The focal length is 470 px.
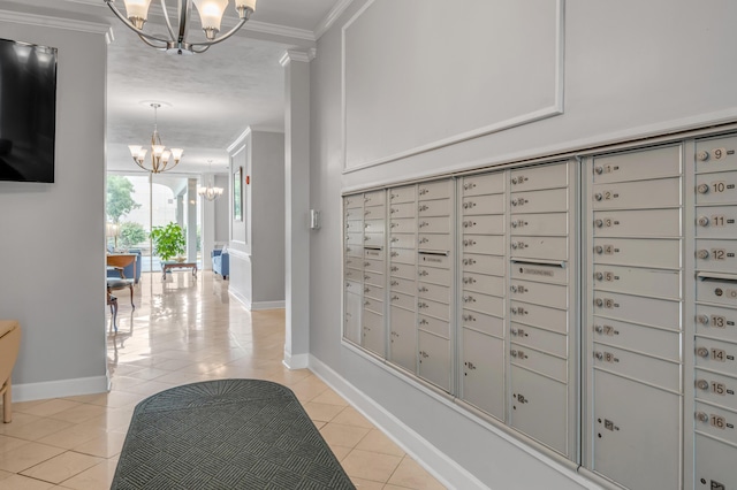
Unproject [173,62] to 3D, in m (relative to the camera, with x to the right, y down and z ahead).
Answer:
(-1.72, -1.61, 4.12)

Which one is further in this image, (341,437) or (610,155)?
(341,437)

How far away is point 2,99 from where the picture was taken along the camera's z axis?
299 centimetres

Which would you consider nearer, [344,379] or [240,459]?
[240,459]

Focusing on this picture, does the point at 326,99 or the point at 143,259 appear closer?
the point at 326,99

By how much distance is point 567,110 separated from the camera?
58.7 inches

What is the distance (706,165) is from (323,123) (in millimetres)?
2786

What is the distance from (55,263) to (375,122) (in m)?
2.41

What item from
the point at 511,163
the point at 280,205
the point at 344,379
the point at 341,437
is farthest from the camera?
the point at 280,205

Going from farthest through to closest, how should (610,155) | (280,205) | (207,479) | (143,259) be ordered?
(143,259) > (280,205) > (207,479) > (610,155)

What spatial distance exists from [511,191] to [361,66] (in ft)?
5.28

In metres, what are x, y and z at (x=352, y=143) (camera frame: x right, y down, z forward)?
(-0.10, -0.66, 3.03)

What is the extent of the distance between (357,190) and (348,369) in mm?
1199

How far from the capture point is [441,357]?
2.14 meters

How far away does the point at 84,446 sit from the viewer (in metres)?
2.48

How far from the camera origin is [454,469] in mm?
2043

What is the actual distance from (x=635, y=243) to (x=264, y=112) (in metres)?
5.23

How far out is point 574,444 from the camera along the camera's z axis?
1468 mm

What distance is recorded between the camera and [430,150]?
219cm

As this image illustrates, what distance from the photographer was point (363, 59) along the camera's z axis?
113 inches

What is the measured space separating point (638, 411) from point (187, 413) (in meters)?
2.53

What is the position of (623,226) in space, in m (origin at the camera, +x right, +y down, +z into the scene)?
(0.72, -0.05, 1.32)

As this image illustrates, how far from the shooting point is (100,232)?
132 inches
